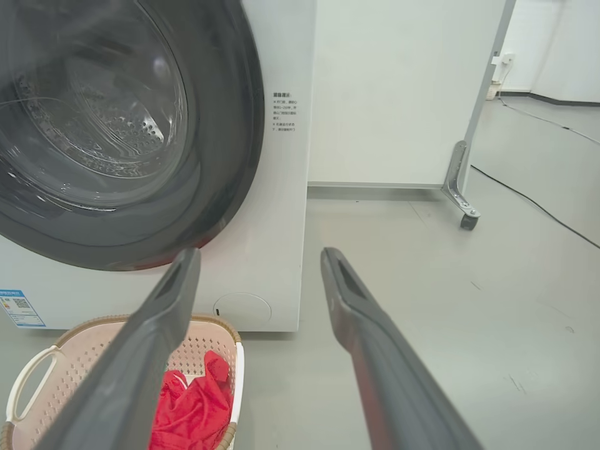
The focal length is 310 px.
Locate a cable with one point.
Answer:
(571, 229)

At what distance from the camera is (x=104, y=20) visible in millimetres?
371

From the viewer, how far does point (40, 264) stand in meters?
0.494

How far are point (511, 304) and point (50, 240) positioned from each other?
3.217 ft

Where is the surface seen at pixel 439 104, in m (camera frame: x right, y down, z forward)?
(0.447, -0.386, 1.057)

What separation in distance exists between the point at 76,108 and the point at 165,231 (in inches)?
8.62

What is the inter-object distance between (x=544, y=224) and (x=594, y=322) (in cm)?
49.2

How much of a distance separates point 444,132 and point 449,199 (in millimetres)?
308

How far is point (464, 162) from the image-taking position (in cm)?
115.6

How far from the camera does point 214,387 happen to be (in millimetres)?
467

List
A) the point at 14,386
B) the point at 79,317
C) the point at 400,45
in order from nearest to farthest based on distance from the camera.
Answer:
the point at 14,386, the point at 79,317, the point at 400,45

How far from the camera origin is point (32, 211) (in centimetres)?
44.2

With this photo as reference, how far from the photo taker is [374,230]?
108.7 centimetres

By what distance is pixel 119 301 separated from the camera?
547 millimetres

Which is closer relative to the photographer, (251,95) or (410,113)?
(251,95)

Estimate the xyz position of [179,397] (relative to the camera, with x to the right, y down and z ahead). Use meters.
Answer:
(-0.193, 0.277, 0.456)

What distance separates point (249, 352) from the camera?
61.9cm

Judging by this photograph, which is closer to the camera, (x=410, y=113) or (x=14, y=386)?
(x=14, y=386)
